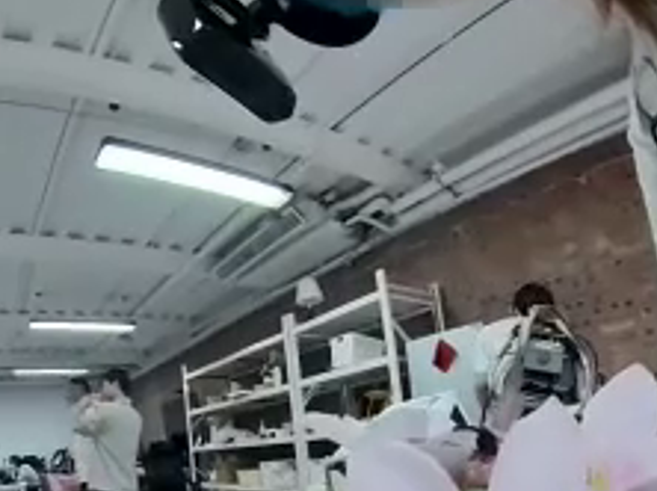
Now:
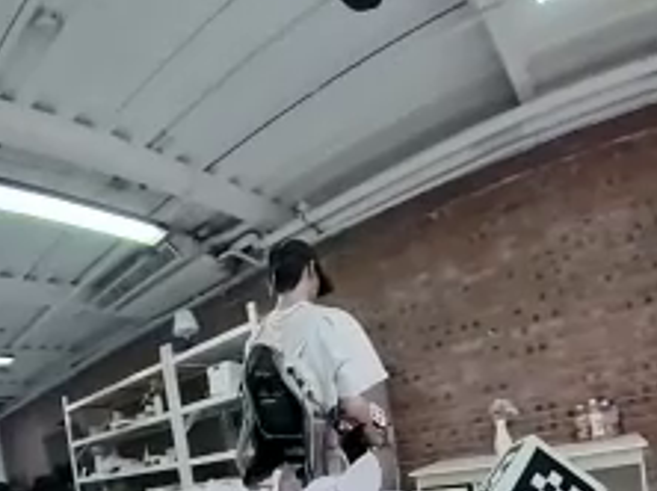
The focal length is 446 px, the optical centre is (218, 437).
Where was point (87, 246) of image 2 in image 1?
[210, 211]
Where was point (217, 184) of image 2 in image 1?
[345, 145]
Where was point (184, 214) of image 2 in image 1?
[311, 177]
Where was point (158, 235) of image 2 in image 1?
[283, 198]
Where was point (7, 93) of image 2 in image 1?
[122, 53]
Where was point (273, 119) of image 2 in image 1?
[404, 72]
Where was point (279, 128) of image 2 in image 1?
[410, 82]
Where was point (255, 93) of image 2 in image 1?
[383, 43]
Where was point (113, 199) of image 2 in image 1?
[237, 161]
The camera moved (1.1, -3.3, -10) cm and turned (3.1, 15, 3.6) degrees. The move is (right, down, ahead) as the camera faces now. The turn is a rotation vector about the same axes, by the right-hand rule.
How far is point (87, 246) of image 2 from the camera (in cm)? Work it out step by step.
Match in image 1: (210, 211)
Lens distortion: too large to triangulate
Depth by eye ~ 357.2 cm
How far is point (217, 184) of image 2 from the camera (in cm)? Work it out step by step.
Match in image 1: (345, 145)
Lens distortion: too large to triangulate
Depth by eye ~ 287.1 cm
